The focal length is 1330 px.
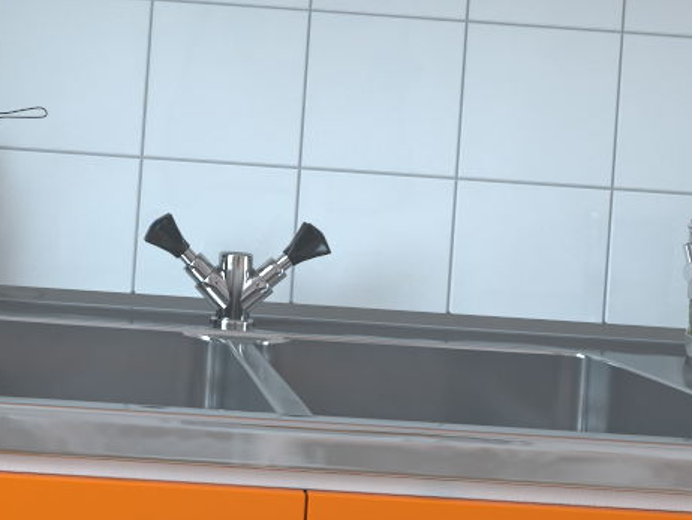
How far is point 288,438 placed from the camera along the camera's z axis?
0.91m

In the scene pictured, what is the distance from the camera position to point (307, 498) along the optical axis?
0.92m

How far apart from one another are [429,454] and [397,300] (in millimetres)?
683

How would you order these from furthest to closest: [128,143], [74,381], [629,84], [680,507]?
1. [629,84]
2. [128,143]
3. [74,381]
4. [680,507]

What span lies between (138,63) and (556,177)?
20.2 inches

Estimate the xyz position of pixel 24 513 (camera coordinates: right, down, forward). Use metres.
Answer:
(-0.21, 0.17, 0.88)

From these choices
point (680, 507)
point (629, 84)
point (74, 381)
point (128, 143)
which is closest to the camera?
point (680, 507)

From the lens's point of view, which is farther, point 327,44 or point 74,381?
point 327,44

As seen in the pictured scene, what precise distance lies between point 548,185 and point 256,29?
0.39 meters

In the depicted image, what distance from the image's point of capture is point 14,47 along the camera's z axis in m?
1.50

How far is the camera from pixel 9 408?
34.3 inches

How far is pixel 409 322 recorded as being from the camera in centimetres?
160

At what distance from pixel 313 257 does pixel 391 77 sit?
0.27m

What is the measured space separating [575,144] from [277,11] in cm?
39

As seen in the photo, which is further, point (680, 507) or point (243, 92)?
point (243, 92)

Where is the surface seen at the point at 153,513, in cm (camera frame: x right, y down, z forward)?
(-13, 17, 89)

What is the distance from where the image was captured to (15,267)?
1.52 meters

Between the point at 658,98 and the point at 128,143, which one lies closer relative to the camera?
the point at 128,143

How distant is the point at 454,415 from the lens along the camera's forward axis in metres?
1.45

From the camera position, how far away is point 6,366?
1.36 metres

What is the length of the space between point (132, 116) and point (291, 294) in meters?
0.28

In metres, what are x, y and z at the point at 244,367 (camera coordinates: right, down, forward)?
(-0.09, 0.10, 1.19)

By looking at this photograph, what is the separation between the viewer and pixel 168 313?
4.94 ft
